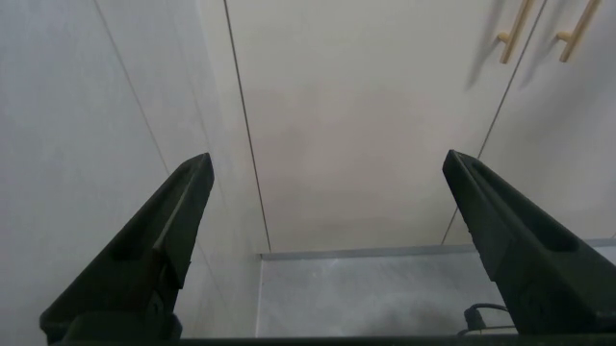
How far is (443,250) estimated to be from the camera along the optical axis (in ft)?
2.695

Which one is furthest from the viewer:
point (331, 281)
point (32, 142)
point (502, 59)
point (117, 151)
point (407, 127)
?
point (331, 281)

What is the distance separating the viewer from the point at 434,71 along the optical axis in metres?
0.448

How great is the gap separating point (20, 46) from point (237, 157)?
40.3cm

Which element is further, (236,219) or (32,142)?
(236,219)

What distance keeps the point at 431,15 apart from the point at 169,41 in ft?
1.036

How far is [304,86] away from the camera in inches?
17.95

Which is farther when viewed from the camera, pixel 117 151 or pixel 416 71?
pixel 416 71

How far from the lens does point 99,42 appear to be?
0.639 ft

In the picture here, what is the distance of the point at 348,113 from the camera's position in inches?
19.39

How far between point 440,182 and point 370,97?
24.8cm

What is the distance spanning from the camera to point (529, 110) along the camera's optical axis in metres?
0.498

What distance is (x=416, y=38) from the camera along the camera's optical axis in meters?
0.416

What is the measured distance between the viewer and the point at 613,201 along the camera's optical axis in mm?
658

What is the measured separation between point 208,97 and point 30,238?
0.986 feet

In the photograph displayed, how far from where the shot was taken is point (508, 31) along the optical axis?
0.413 m

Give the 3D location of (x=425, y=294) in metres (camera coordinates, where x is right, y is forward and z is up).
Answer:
(0.284, 0.752, -0.285)

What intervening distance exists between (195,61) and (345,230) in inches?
18.76

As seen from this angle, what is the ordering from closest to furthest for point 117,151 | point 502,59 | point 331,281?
1. point 117,151
2. point 502,59
3. point 331,281

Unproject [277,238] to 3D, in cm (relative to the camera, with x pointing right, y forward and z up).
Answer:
(-7.0, 72.3, -14.4)

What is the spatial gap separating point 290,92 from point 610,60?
46.3cm

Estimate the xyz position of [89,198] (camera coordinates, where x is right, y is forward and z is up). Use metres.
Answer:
(-0.126, 0.179, -0.013)

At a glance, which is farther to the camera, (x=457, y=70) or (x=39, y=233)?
(x=457, y=70)
